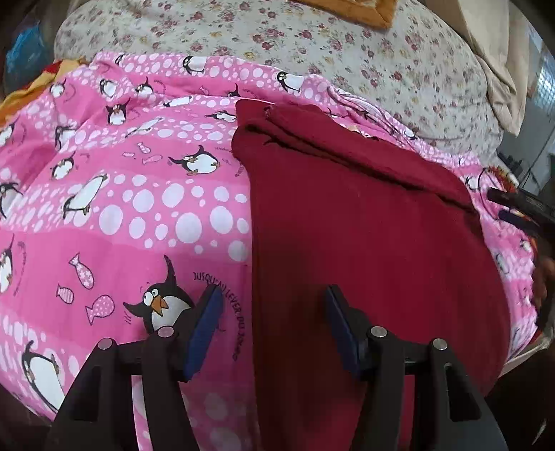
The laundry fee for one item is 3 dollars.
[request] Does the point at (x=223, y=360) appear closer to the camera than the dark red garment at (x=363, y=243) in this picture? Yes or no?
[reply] Yes
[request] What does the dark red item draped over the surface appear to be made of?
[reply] It appears to be made of soft fabric.
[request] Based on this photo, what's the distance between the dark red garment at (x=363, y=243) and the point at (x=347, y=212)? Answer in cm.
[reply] 3.1
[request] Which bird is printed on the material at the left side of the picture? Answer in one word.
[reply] Penguin
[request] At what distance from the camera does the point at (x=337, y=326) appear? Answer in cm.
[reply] 8.9
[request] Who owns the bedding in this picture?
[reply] The photo can't tell us who owns the bedding.
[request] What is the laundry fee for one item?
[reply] 3 dollars
